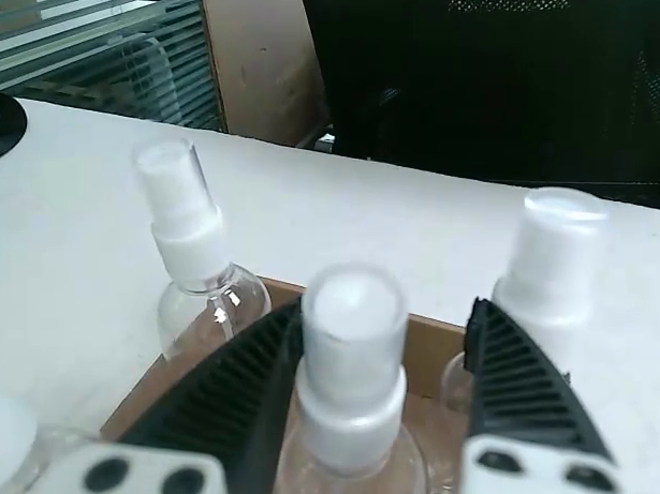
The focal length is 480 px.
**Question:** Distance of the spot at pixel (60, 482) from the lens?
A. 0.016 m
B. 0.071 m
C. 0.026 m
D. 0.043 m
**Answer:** B.

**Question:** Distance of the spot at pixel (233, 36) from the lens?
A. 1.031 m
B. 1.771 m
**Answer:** A.

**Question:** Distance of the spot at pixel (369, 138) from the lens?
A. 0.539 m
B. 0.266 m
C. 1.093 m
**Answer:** A.

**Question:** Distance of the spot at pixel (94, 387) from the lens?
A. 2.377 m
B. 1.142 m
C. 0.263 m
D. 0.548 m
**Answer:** C.

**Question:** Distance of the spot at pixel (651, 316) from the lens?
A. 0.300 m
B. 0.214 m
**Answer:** A.

